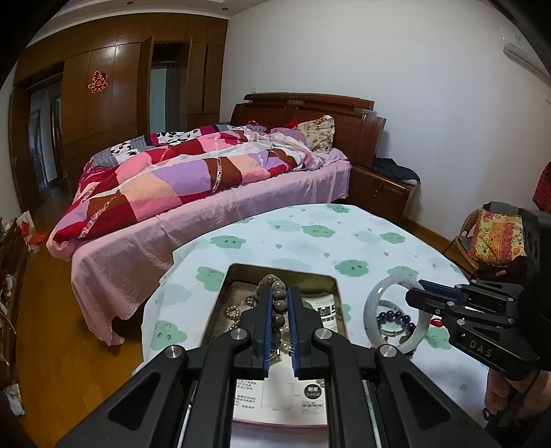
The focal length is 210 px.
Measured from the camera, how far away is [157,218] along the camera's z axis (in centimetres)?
71.0

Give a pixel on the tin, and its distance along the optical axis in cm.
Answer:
[335, 286], 26.5 cm

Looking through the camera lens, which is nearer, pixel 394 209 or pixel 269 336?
pixel 269 336

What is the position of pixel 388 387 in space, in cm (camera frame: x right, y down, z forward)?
(3.5, 4.7, 4.7)

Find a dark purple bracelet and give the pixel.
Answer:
(394, 319)

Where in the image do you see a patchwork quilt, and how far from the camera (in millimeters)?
(165,179), 759 millimeters

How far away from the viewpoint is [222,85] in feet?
9.065

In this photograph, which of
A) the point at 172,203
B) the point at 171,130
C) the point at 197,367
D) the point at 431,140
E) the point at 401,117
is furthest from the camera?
the point at 171,130

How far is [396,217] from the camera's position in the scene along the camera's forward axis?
4.741 ft

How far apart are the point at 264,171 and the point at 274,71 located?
1948 millimetres

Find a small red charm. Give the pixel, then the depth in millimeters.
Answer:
[437, 323], 245 millimeters

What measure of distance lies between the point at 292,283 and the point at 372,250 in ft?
0.683

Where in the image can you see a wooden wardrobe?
[113,93]

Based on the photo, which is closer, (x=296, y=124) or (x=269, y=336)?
(x=269, y=336)

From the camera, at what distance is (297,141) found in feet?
5.158

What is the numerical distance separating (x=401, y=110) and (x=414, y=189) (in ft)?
2.371

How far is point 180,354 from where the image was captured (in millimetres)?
62

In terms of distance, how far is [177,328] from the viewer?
22.3cm

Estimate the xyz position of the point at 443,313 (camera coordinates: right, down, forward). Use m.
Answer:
(0.132, 0.061, 0.123)

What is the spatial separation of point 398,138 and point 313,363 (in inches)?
78.89

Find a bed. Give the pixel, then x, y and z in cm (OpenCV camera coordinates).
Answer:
(193,193), at (-35.7, -18.5, 83.0)

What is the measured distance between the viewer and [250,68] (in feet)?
7.431

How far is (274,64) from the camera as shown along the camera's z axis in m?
2.008
